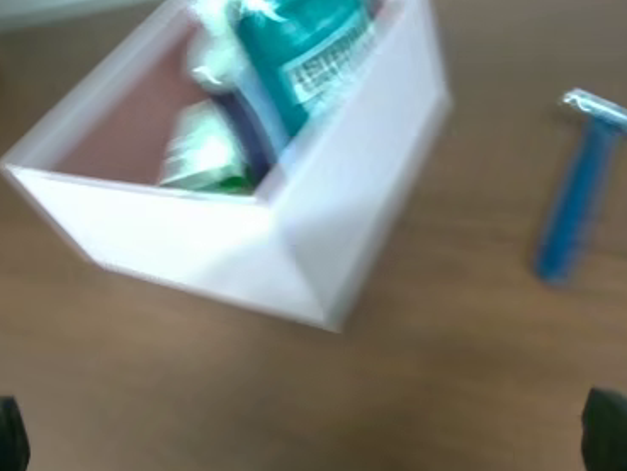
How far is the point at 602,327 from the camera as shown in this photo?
23.8 centimetres

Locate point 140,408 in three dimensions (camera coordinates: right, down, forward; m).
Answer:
(-0.091, 0.091, 0.286)

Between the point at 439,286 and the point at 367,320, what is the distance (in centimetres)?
3.9

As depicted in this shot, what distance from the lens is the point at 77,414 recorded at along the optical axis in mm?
297

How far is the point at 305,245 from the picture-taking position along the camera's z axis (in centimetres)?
25.1

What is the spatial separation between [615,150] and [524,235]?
7.4 cm

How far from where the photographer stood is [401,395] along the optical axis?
24.6 centimetres

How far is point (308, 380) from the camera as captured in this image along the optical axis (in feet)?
0.874

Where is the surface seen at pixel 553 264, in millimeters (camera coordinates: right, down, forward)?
(111, 13, 259)

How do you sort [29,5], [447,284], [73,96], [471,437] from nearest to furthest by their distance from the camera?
[471,437] < [447,284] < [73,96] < [29,5]

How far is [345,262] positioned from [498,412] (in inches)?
4.00

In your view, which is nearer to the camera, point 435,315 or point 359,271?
point 435,315

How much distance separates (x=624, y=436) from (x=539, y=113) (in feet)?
0.939

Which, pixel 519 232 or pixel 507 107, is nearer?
pixel 519 232

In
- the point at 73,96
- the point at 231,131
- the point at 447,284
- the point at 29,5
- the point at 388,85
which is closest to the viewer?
the point at 447,284

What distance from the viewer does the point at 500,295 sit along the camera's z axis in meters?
0.264

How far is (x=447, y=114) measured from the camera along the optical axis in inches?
14.30

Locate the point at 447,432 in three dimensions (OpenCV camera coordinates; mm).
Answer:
(55, 81, 229)

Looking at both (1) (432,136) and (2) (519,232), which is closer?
(2) (519,232)

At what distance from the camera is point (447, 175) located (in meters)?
0.326

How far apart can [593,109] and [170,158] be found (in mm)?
267

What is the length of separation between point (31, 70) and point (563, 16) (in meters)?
0.632

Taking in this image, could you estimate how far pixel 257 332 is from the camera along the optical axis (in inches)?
11.60
